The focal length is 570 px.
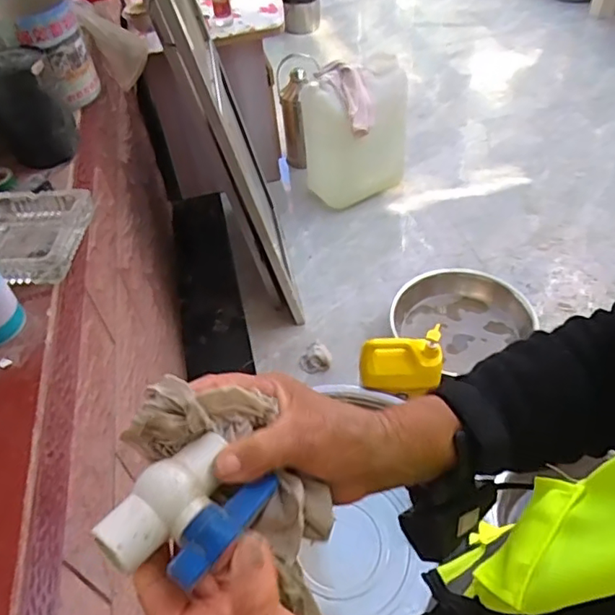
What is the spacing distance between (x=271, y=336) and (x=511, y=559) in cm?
154.3

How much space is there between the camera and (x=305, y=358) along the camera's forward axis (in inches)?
69.17

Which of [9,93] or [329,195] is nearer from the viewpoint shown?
[9,93]

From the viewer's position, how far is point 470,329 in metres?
1.729

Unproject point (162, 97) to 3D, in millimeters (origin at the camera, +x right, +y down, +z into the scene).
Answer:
(-538, -783, 2063)

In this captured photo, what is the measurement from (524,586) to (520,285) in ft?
5.841

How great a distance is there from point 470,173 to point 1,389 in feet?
7.585

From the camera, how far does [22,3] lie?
919 millimetres

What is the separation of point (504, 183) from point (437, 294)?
837 mm

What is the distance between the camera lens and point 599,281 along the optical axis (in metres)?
1.920

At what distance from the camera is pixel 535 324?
1.768m

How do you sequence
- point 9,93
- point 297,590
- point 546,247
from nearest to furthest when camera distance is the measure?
point 297,590 < point 9,93 < point 546,247

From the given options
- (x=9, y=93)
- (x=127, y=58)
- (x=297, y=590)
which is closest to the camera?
(x=297, y=590)

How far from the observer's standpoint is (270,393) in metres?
0.324

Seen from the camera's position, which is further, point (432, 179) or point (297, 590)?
point (432, 179)

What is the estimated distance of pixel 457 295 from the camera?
1.828 metres

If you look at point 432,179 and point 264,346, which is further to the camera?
point 432,179

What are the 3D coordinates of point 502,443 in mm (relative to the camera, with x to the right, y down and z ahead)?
(116, 81, 345)

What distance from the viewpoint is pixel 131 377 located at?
1.028 metres

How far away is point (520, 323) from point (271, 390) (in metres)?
1.559

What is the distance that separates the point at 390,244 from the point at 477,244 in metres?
0.327

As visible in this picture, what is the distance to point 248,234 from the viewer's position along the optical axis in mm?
1698

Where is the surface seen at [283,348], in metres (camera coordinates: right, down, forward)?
(-0.077, 0.129, 1.808)
